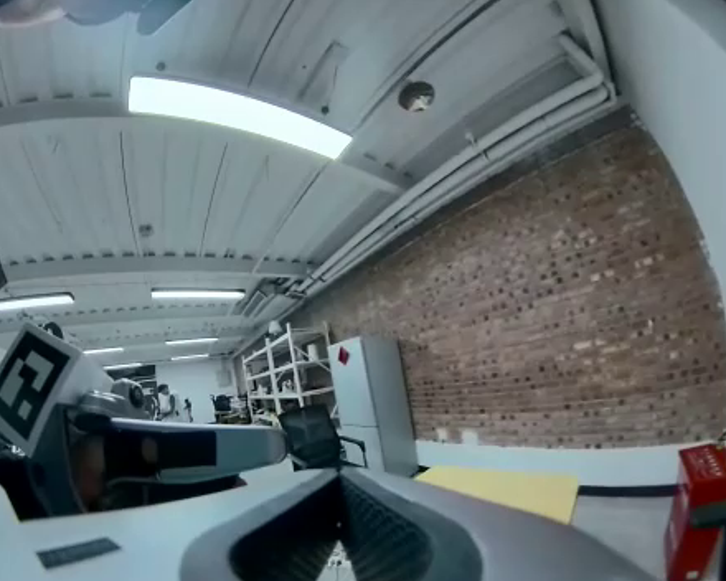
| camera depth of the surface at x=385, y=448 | 6.2ft |
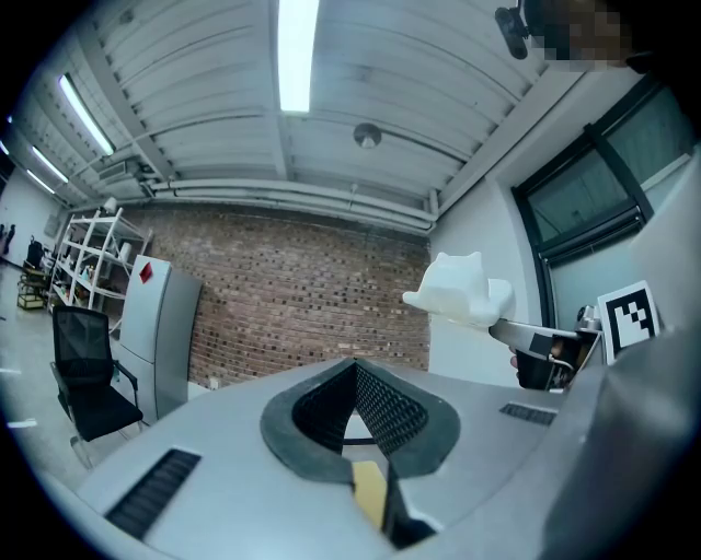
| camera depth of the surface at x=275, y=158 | 4.2ft |
